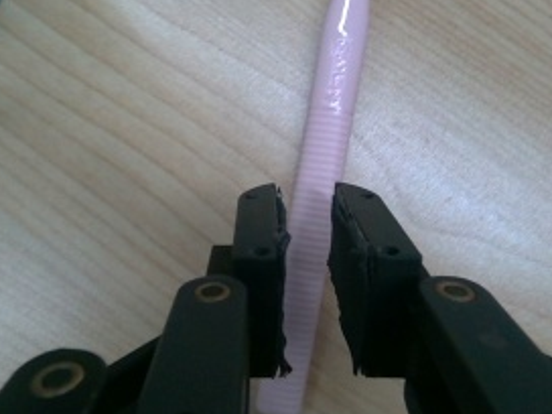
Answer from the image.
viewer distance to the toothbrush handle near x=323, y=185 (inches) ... 4.4
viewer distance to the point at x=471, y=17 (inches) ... 5.1
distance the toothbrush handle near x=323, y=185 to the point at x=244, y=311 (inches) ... 2.1
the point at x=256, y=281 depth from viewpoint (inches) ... 3.0
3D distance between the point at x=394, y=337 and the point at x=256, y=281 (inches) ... 1.0
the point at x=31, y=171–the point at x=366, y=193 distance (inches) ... 4.1
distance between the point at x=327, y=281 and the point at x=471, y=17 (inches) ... 3.5
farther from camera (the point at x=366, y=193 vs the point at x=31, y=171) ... point at x=31, y=171
